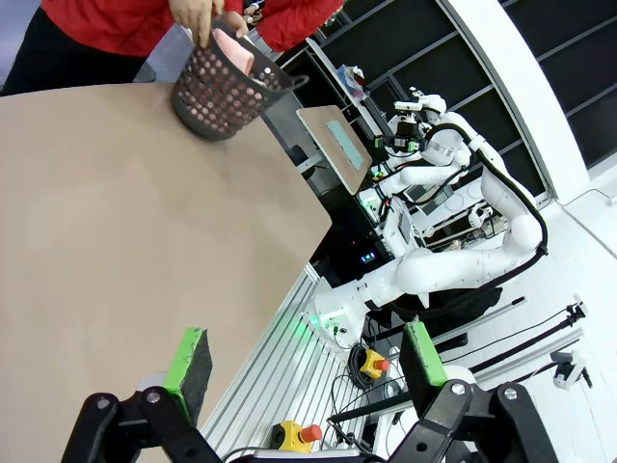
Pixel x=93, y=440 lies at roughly 7.5 centimetres from the camera.
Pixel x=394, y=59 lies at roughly 416.0 centimetres from the camera.
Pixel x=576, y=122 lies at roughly 358.8 centimetres from the camera.
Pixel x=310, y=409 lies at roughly 85.7 centimetres from the camera.
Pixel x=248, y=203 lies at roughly 82.3 centimetres from the camera.
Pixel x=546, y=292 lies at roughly 297.9 centimetres from the camera.
